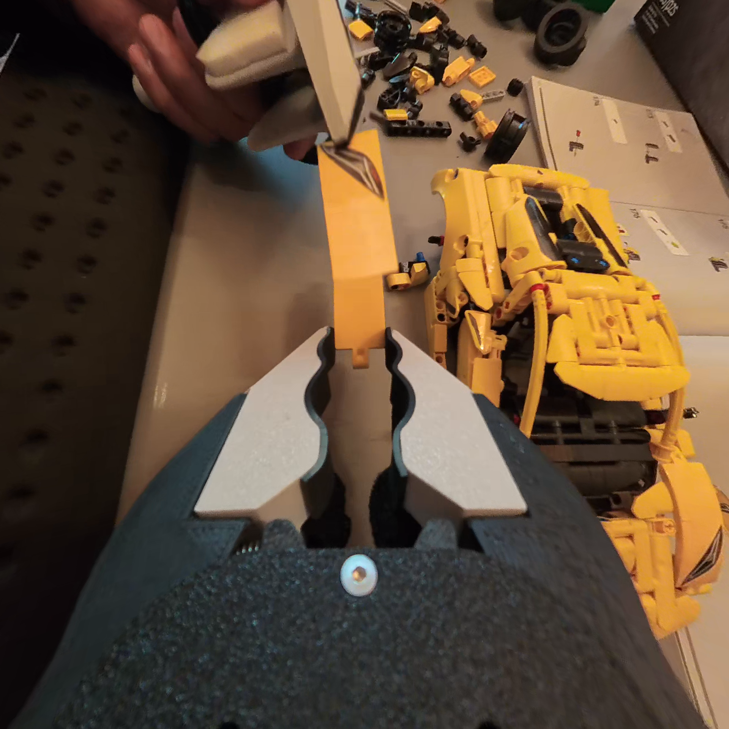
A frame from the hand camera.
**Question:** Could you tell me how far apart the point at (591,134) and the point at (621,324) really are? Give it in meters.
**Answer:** 0.256

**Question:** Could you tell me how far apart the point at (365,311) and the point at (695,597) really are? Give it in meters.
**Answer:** 0.249

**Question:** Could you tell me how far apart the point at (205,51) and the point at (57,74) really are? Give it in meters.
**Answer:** 0.139

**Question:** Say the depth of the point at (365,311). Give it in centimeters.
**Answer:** 13.5

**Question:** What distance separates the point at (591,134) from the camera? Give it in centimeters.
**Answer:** 28.2

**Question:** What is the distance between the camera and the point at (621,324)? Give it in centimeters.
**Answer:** 14.1

